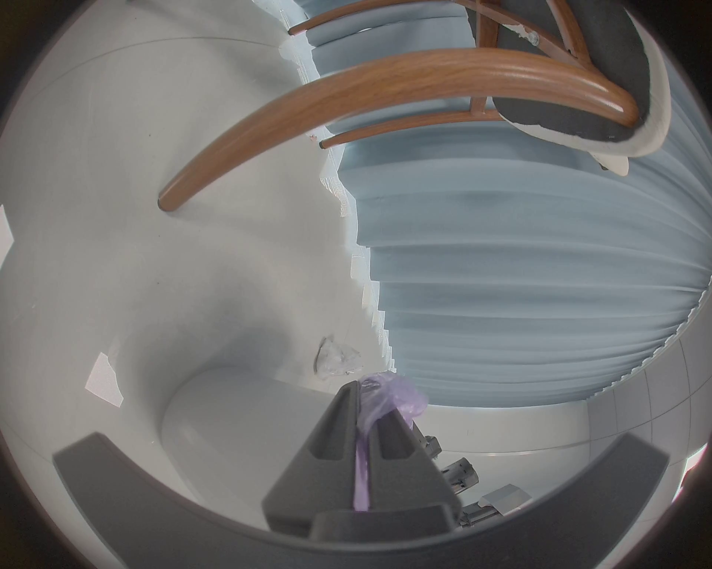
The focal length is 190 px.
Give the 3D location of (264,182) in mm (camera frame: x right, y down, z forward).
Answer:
(-157, -176, 285)

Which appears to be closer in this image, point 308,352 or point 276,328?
point 276,328

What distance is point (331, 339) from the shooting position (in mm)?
537

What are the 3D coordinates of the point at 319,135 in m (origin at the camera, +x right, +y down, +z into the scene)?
(-0.095, -0.388, 0.413)

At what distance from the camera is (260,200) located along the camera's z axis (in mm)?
282

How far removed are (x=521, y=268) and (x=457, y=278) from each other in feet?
0.786

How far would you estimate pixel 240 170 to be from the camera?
0.775 ft

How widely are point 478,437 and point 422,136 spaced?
2.949m

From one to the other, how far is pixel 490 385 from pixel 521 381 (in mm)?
282

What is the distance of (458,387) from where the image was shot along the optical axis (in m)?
1.525

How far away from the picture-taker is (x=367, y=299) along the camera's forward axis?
0.824 metres

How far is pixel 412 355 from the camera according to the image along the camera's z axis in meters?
1.244

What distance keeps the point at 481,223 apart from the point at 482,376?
4.436ft

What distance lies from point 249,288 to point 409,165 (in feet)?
1.483

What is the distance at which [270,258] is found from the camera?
0.316 meters

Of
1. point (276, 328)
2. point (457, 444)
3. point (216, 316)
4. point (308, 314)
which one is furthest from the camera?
point (457, 444)

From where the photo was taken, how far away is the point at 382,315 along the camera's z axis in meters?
1.038

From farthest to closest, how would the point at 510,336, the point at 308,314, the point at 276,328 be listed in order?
the point at 510,336
the point at 308,314
the point at 276,328

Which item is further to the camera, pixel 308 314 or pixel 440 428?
pixel 440 428

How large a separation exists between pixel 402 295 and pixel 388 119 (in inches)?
25.61

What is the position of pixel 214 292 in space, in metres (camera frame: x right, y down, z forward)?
(-0.187, 0.010, 0.217)

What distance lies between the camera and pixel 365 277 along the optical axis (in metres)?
0.794

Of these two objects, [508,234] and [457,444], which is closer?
[508,234]
